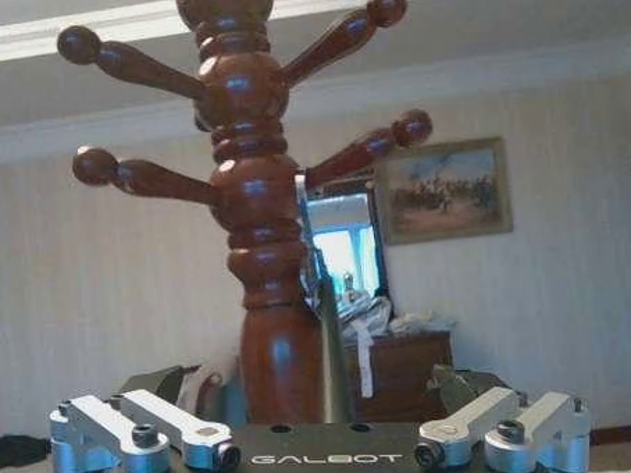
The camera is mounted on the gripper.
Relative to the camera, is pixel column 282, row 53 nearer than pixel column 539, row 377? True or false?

true

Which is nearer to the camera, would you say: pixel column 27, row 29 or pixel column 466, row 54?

pixel column 27, row 29

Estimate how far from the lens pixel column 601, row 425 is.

about 3.43 m

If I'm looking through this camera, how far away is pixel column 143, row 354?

about 3.45 m

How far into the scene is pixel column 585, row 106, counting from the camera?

about 3.64 m

